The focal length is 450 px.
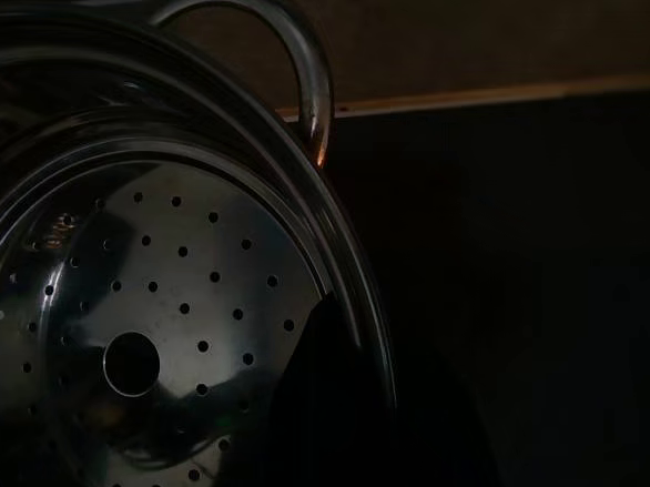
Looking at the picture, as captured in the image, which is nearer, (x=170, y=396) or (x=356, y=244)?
(x=356, y=244)

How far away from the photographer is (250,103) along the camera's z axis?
0.090 m

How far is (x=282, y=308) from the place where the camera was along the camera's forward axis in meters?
0.156

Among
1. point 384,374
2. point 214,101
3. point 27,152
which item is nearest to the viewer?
point 384,374

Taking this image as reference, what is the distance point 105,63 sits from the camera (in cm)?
11.1

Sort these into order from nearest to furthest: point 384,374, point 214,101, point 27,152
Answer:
point 384,374 → point 214,101 → point 27,152

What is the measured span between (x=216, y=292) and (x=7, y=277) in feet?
0.303

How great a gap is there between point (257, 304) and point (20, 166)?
0.351 feet

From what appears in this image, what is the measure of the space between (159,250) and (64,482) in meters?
0.104

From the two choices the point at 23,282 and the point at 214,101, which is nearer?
the point at 214,101

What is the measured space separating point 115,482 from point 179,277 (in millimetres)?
89

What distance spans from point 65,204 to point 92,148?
0.096 ft

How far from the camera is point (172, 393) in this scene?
17.1 cm

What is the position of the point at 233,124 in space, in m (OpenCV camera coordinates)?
(-0.020, -0.026, 0.096)

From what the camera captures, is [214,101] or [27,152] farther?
[27,152]

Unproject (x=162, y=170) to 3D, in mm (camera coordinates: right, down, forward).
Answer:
(-61, -28, 168)

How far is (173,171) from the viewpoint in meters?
0.167

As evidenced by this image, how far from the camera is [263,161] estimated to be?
0.094 meters

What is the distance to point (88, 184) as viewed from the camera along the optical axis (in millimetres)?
177

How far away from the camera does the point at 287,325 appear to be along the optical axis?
0.160 meters

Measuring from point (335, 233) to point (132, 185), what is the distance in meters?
0.124

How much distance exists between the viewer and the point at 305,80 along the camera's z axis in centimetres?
11.1

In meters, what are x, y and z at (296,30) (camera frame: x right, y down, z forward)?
(-0.007, -0.052, 0.108)
